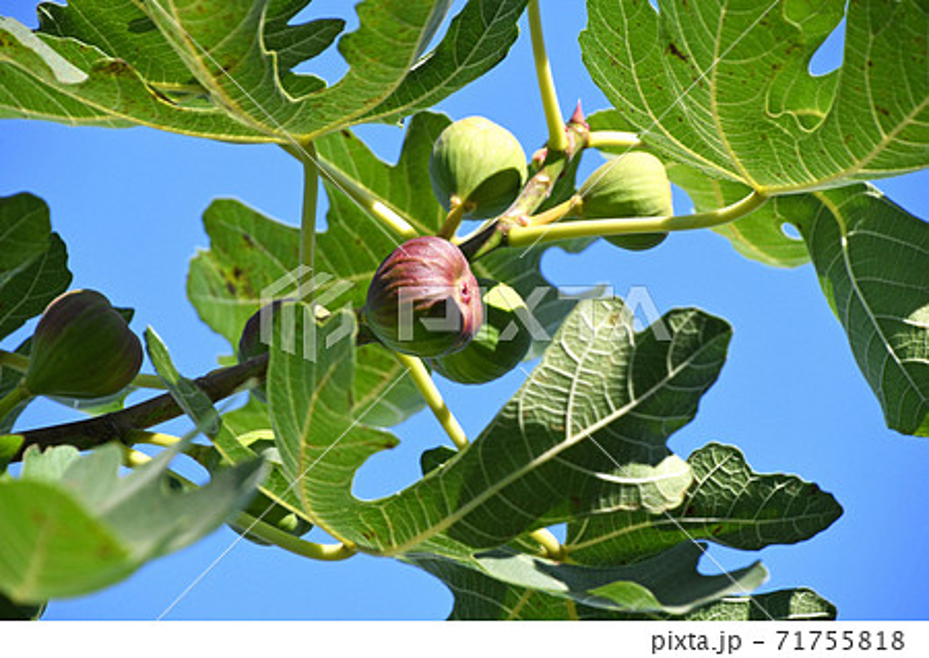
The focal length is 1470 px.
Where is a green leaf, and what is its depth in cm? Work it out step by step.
Location: (521, 448)
Edge pixels: (285, 469), (715, 378)
Span in the image = √((715 - 285)² + (469 - 378)²) = 440 px
True span ≈ 14.7 cm
Depth = focal length · true span / span in the image = 1470 · 14.7 / 440 = 49.1 cm
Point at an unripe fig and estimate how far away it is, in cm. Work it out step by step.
Location: (424, 300)
Edge pixels: (415, 355), (432, 236)
Span in the image = √((432 - 415)² + (355 - 236)²) = 120 px
True span ≈ 4.3 cm
Depth = focal length · true span / span in the image = 1470 · 4.3 / 120 = 52.7 cm
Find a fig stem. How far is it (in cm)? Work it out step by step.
Location: (632, 223)
Edge pixels: (506, 240), (766, 199)
Span in the image = √((766 - 506)² + (240 - 199)²) = 263 px
True span ≈ 10.1 cm
Depth = focal length · true span / span in the image = 1470 · 10.1 / 263 = 56.5 cm
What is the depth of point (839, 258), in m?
0.616
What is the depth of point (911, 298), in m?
0.584
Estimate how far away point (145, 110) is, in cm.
56.3
